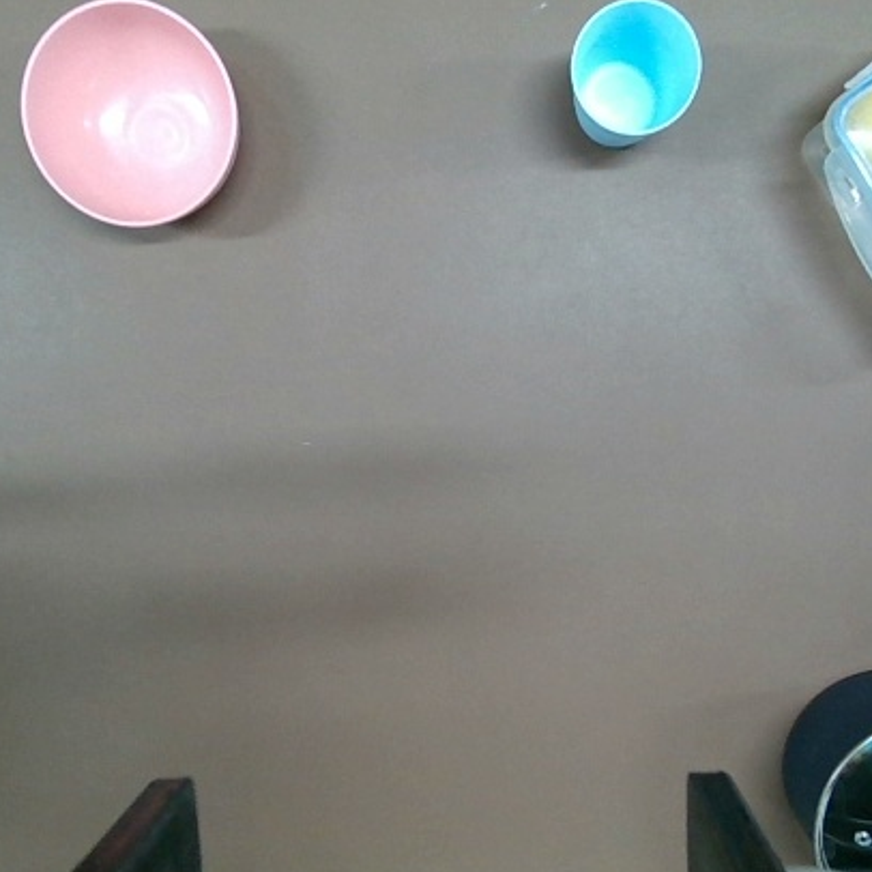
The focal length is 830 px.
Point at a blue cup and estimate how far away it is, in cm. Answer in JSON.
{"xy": [636, 54], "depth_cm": 54.9}
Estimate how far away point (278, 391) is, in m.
0.60
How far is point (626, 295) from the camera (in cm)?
58.8
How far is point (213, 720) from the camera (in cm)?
64.6
